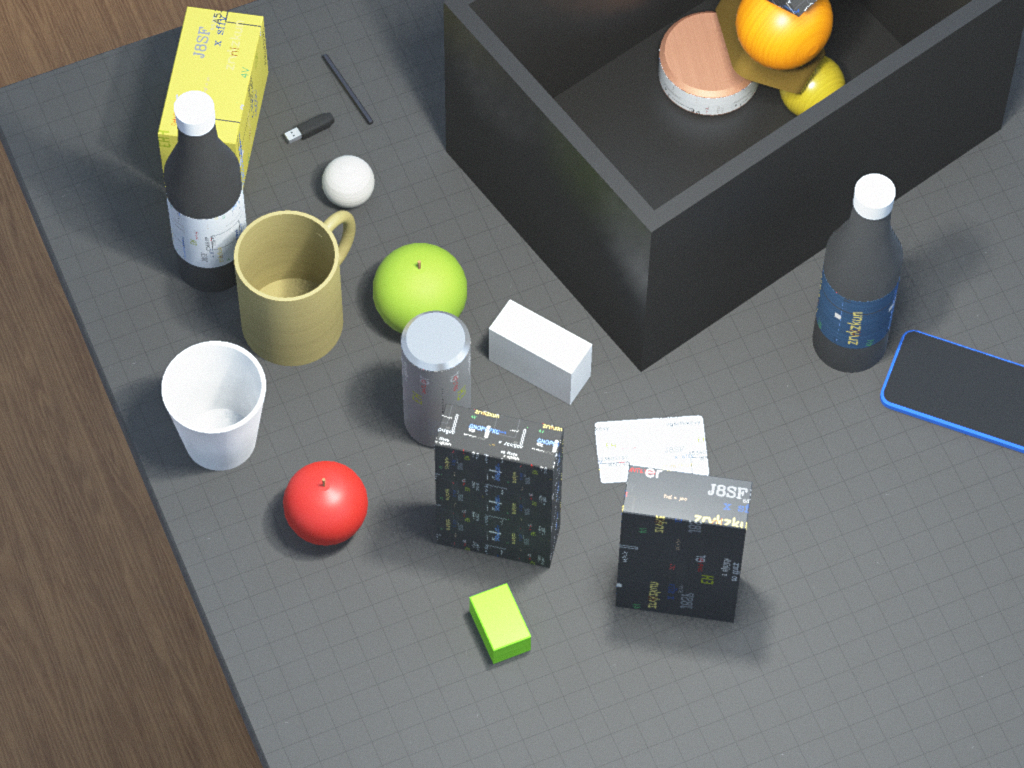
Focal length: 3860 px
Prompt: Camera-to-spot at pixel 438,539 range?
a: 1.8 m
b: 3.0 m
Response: b: 3.0 m

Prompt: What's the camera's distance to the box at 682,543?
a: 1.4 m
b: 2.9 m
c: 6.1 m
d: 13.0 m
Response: b: 2.9 m

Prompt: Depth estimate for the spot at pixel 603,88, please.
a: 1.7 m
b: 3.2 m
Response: b: 3.2 m

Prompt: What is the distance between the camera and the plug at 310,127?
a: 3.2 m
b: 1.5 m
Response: a: 3.2 m

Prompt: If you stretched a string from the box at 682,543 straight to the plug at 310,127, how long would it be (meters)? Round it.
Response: 0.5 m.

